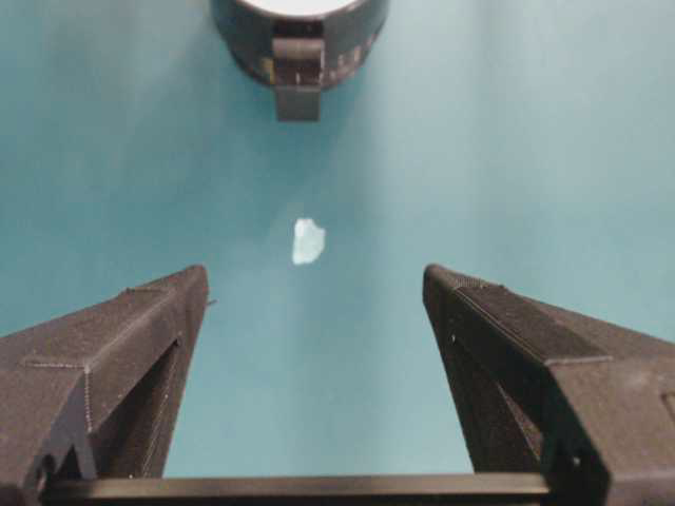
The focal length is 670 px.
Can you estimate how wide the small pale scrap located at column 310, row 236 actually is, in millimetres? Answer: I'd put it at 12mm.
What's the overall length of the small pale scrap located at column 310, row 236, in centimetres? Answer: That's around 1.8cm.
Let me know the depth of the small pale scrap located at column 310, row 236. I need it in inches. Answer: I'd say 10.5in.
